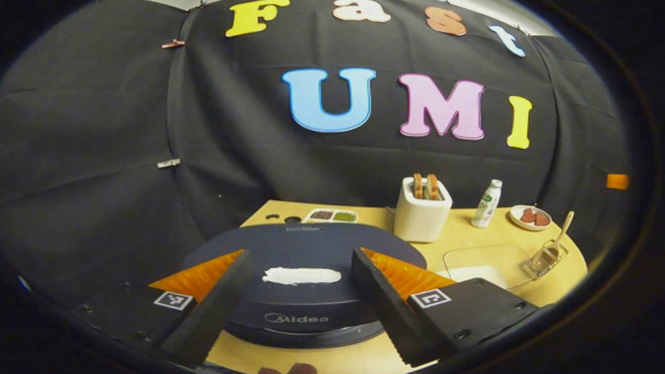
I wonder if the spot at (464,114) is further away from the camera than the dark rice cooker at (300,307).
yes
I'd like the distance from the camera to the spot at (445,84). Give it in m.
0.652 m
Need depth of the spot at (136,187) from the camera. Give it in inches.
25.0 in
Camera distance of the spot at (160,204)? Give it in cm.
76.1 cm
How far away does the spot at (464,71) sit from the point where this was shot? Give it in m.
0.613 m
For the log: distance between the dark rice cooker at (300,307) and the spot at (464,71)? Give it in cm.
93.1 cm
